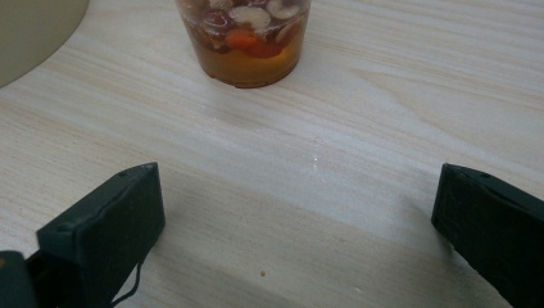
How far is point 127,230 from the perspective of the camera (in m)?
0.07

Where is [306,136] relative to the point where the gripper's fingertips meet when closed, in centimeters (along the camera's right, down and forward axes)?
(0.5, -1.3, 0.0)

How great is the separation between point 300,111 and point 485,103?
0.08 meters

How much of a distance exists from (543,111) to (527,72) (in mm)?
22

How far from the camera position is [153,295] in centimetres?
8.7

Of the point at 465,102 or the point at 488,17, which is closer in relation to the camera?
the point at 465,102

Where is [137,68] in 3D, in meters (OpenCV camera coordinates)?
(-0.063, -0.040, 0.130)

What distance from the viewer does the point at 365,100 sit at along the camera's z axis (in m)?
0.12

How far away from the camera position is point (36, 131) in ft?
0.38

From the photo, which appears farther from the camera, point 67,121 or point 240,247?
point 67,121

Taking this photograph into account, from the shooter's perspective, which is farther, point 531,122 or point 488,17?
point 488,17

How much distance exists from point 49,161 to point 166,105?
49 millimetres

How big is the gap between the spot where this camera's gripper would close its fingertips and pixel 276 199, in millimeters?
17

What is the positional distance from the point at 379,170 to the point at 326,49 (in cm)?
6.5

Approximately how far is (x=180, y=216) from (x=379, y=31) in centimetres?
12.8

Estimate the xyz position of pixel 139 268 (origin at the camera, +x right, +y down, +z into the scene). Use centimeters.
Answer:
(-4.3, 3.7, 9.0)

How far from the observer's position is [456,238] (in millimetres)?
76

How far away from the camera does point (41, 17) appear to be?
12.5cm

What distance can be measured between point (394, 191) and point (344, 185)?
0.060 feet

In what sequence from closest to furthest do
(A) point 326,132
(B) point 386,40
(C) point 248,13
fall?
1. (C) point 248,13
2. (A) point 326,132
3. (B) point 386,40

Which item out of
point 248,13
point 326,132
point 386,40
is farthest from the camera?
point 386,40

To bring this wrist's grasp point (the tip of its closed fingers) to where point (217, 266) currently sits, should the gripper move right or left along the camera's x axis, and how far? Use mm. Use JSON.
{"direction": "left", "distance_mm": 26}

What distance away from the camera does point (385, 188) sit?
0.337 ft

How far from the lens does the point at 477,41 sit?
137mm

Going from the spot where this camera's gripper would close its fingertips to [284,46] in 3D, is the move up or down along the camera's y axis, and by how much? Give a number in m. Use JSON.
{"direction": "up", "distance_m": 0.048}

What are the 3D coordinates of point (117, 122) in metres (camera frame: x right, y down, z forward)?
(-0.065, -0.013, 0.116)

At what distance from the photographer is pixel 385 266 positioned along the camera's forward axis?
9.1cm
